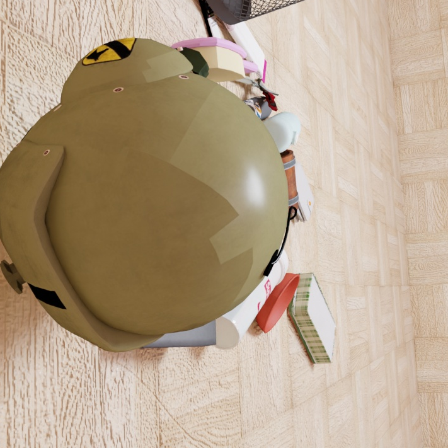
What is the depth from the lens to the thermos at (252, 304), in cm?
91.0
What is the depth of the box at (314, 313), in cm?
128.2
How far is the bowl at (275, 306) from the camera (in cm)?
104.1
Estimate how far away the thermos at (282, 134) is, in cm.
110.7
